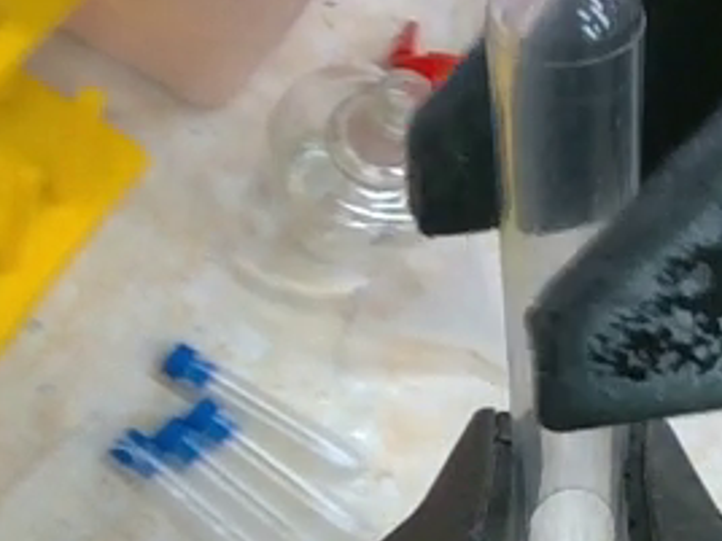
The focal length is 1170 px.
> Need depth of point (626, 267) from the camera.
approx. 8.1 cm
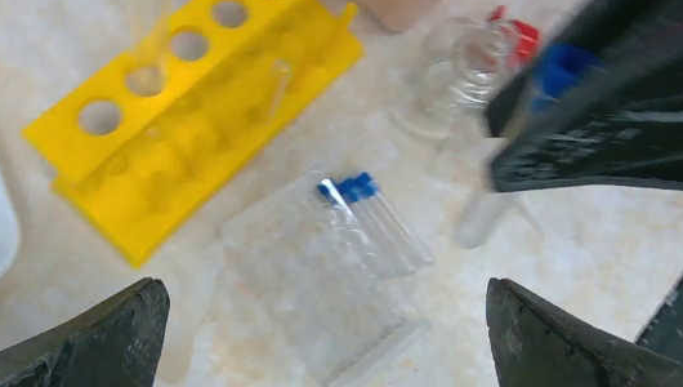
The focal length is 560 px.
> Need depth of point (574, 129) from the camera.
approx. 14.2 cm
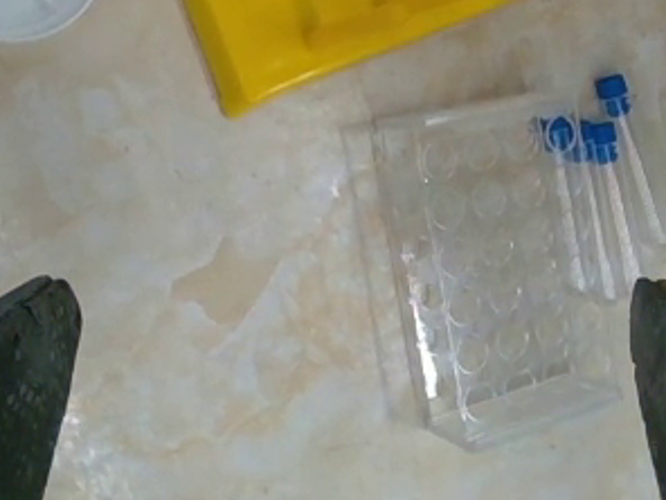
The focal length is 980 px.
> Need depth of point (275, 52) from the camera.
approx. 35.7 cm
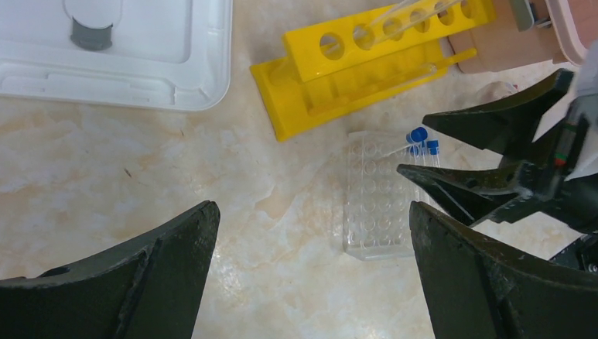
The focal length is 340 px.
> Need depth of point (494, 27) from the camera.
approx. 34.3 cm
